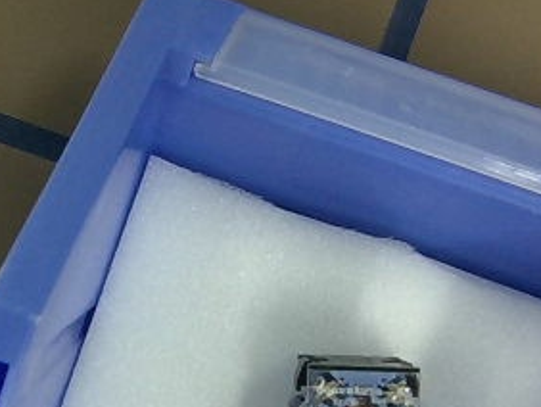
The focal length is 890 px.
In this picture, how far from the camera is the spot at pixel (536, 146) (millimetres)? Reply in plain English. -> The spot at pixel (536, 146) has a depth from the camera of 265 millimetres.
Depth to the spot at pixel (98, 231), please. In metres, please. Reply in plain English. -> In camera coordinates, the spot at pixel (98, 231) has a depth of 0.227 metres.
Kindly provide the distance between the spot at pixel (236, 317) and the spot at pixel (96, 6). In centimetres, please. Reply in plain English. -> The spot at pixel (96, 6) lies at a distance from the spot at pixel (236, 317) of about 12.0 centimetres.
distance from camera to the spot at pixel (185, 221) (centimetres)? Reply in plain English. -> The spot at pixel (185, 221) appears at a camera distance of 28.5 centimetres.
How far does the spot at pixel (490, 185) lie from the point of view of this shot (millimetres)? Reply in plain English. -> The z-distance from the camera to the spot at pixel (490, 185) is 259 millimetres.
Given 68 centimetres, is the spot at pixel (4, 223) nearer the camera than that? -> Yes.
